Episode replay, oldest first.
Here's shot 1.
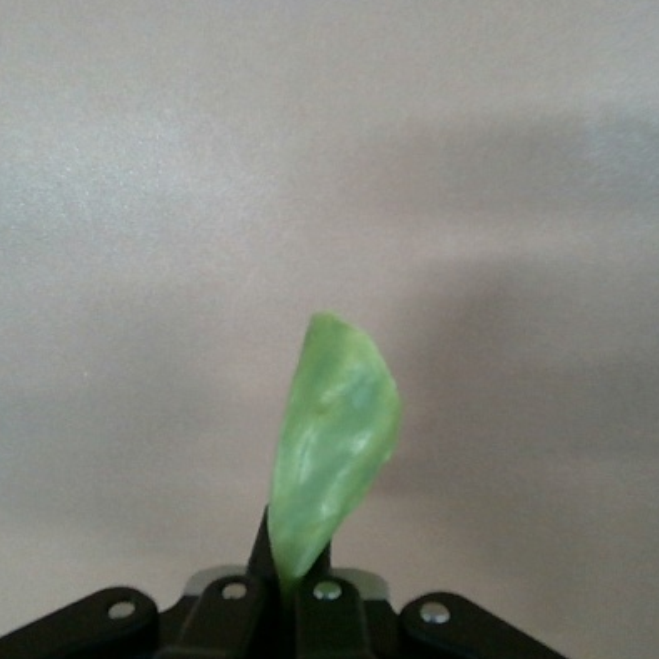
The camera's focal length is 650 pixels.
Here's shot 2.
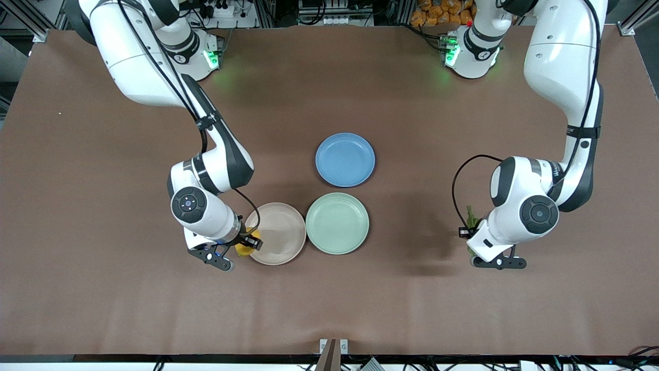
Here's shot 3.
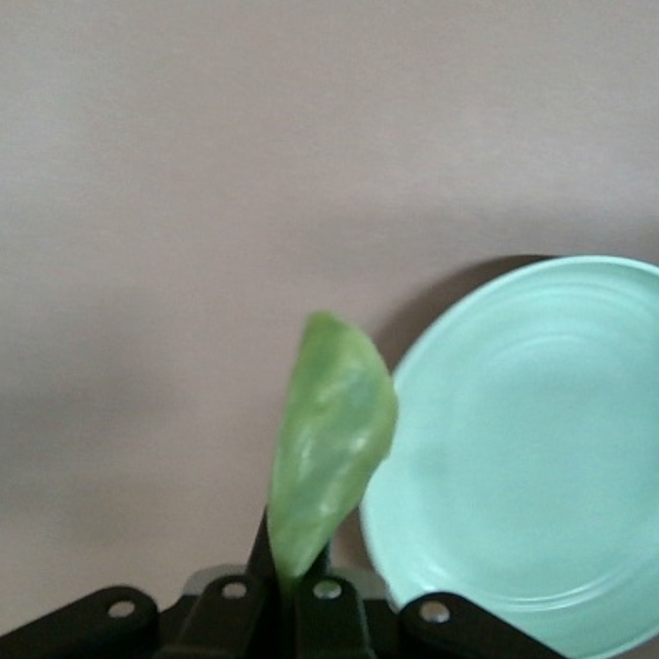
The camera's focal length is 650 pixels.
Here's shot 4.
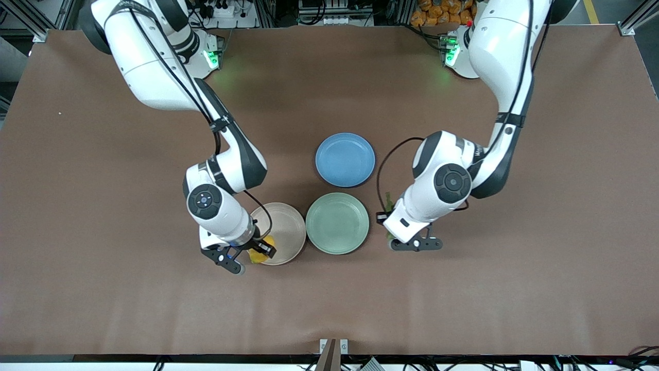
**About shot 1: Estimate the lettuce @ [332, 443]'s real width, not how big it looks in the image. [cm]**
2.3

